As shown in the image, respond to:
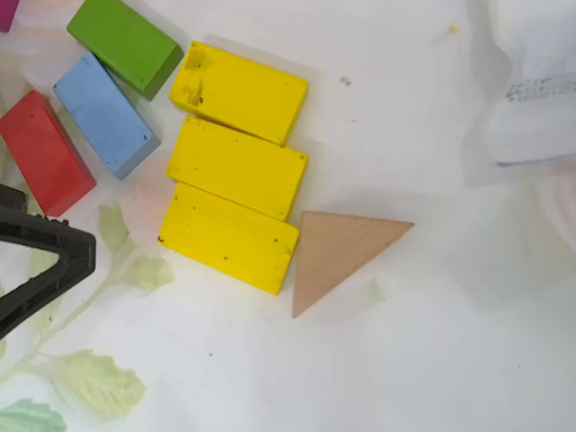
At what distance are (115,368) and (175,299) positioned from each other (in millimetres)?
46

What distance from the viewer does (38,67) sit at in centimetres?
25.1

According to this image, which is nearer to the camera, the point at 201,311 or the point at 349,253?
the point at 349,253

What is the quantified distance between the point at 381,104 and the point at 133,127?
4.64 inches

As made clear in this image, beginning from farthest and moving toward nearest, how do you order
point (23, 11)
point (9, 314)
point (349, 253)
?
1. point (23, 11)
2. point (349, 253)
3. point (9, 314)

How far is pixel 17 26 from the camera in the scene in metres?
0.254

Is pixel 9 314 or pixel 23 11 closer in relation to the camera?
pixel 9 314

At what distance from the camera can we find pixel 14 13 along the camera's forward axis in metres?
0.254

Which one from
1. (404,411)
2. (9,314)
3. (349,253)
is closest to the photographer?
(9,314)

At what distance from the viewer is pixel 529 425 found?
0.228m

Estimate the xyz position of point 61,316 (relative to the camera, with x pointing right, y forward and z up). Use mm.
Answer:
(-121, 238, -52)

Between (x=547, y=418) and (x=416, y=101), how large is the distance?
0.128m

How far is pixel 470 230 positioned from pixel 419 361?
0.056 metres

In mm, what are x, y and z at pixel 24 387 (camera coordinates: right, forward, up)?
(-141, 236, -88)

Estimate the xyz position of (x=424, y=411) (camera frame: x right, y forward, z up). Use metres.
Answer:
(0.051, 0.229, -0.075)

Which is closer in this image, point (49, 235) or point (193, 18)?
point (49, 235)

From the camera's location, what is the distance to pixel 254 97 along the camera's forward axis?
228mm

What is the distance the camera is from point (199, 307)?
0.236 m

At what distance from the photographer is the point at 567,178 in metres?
0.235

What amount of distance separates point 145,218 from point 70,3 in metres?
0.130

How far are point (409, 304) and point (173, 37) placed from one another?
6.55 inches

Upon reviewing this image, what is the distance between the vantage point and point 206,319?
23.5cm

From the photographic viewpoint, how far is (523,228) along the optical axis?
0.234 metres
